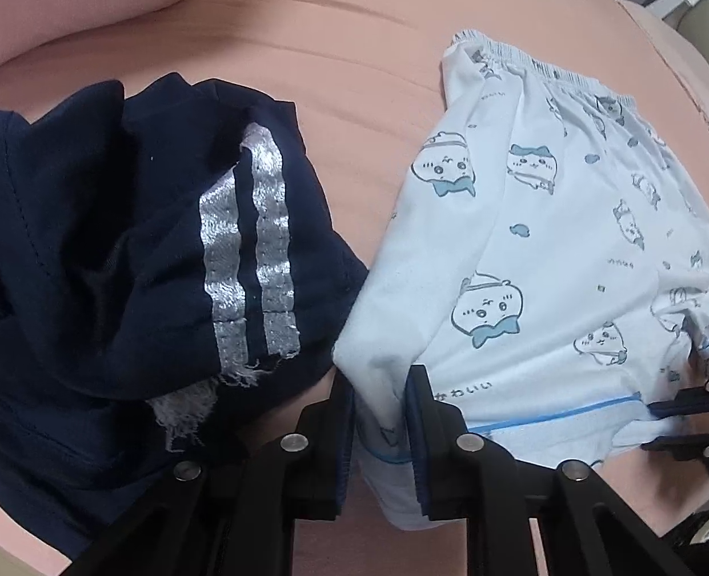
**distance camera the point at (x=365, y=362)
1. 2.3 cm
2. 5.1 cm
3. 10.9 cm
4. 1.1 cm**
3

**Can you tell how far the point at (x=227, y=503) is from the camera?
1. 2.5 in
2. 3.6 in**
1

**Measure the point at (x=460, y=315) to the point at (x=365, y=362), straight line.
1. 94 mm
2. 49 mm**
2

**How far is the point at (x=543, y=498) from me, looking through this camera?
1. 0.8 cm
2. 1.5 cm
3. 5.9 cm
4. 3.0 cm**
3

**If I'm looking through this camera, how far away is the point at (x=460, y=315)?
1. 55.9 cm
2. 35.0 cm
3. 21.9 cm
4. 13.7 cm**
4

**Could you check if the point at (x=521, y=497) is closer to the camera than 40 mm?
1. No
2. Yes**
1

